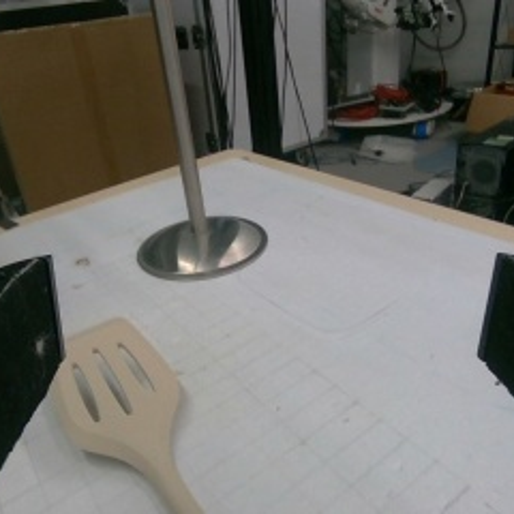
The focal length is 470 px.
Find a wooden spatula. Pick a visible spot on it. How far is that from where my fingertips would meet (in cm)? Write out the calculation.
Where the fingertips would meet: pixel (257, 283), depth ≈ 11.2 cm
Wooden spatula: pixel (114, 386), depth ≈ 32.2 cm
Forward = object depth - fingertip depth = 32.2 - 11.2 = 21.0 cm
Right of the fingertips ≈ -8.2 cm
Down from the fingertips ≈ 8.4 cm
Distance = √(forward² + right² + down²) = √(21.0² + (-8.2)² + 8.4²) = 24.1 cm
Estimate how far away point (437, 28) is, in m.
3.340
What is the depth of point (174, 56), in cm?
42.3
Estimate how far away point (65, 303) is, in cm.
46.4
